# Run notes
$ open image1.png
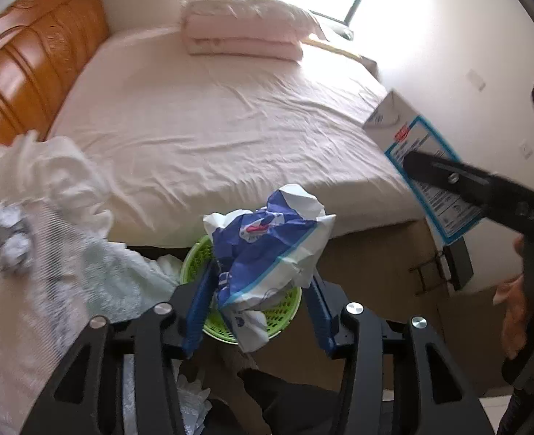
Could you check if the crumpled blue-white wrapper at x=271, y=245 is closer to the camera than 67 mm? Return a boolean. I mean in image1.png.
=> false
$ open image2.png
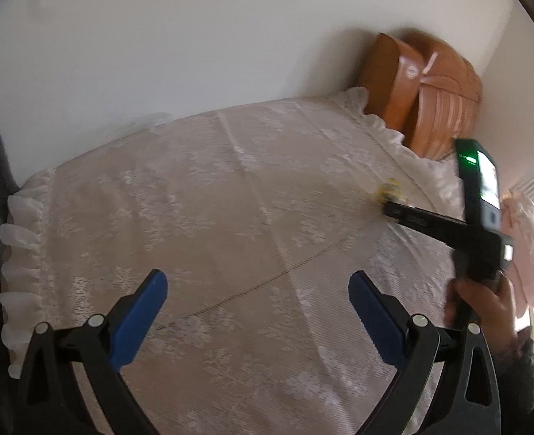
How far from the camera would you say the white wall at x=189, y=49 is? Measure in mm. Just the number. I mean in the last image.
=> 234
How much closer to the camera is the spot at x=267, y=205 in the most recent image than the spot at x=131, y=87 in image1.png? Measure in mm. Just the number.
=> 408
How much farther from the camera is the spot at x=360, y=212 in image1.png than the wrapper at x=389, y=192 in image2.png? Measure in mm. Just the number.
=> 530
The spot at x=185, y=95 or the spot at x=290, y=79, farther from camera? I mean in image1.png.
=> spot at x=290, y=79
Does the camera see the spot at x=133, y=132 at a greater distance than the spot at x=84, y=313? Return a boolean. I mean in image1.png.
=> true
